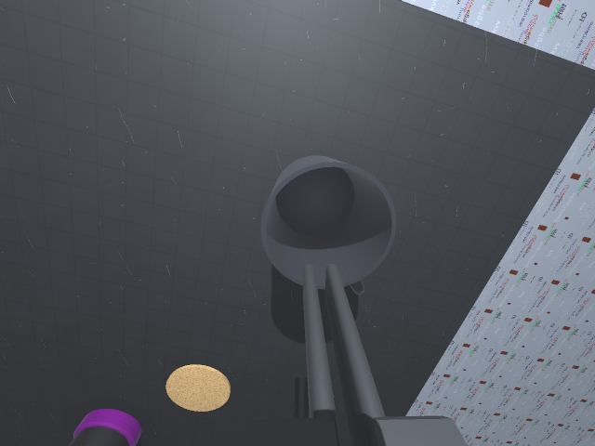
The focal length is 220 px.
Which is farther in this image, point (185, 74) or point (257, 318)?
point (257, 318)

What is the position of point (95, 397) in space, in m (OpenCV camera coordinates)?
(-0.306, 0.264, 0.340)

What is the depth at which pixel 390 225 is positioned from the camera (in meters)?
0.15

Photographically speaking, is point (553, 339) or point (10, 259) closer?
point (10, 259)

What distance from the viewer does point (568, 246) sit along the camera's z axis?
3.700ft

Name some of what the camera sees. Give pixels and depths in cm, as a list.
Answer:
- coaster [198,387]: 33.2 cm
- mug [327,221]: 25.2 cm

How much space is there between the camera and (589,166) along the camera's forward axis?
1.00 metres

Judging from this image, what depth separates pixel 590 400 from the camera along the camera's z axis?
150.8 centimetres

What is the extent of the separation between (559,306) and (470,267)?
162.2 centimetres

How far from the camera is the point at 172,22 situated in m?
0.20

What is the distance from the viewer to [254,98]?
21.4 cm

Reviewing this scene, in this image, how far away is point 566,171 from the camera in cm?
100.5

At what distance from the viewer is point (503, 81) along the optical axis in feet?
0.70

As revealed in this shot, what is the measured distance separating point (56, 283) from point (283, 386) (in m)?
0.33

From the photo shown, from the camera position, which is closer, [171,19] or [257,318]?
[171,19]

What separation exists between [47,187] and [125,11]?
19.0 centimetres

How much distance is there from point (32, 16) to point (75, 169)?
0.419 ft

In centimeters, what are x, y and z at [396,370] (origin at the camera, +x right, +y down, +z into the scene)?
(14.7, 21.9, 33.4)
